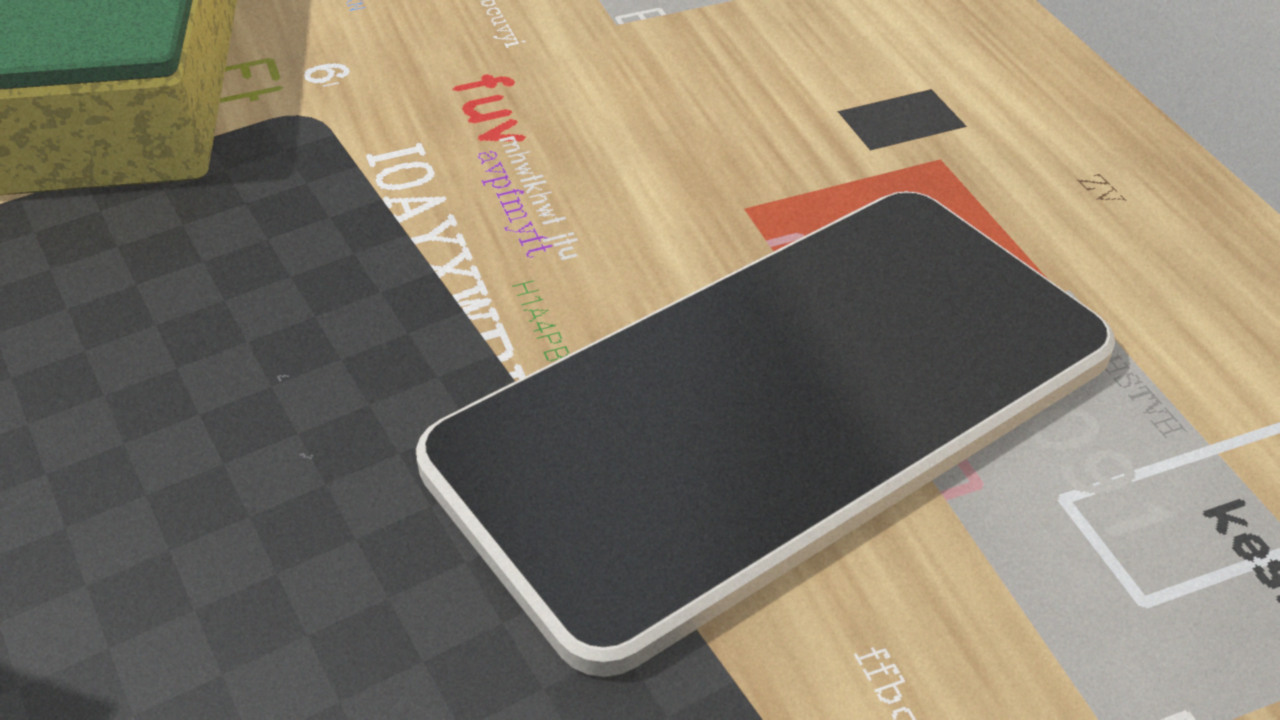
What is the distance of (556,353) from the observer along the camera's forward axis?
0.311 metres

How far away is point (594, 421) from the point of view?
28.5 centimetres

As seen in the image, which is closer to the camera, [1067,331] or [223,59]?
[1067,331]

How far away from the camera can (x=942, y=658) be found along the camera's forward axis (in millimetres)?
253

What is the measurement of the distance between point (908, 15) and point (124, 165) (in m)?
0.233

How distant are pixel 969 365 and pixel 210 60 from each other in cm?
22.3

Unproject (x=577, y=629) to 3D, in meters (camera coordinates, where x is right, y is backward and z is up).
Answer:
(-0.012, -0.248, -0.050)

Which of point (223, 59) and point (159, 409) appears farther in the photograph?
point (223, 59)

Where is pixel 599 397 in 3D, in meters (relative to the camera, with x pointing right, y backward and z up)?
(-0.009, -0.290, -0.008)

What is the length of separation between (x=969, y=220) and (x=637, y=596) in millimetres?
148

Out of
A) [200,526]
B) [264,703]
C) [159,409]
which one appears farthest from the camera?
[159,409]

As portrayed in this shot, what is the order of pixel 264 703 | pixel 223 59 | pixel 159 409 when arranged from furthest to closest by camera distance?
pixel 223 59 → pixel 159 409 → pixel 264 703

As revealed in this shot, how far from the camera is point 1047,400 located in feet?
0.962

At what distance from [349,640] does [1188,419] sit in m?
0.184

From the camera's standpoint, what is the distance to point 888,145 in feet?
1.204

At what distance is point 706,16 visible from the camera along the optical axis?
41.5 cm

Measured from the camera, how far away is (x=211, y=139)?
1.200ft

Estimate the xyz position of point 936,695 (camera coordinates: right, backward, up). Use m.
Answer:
(0.055, -0.247, -0.062)

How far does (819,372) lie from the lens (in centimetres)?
29.4

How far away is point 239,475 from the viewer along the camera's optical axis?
28.6cm

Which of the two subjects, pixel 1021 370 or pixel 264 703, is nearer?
pixel 264 703

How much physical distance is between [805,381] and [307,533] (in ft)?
0.360

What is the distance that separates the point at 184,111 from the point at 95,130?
0.023m
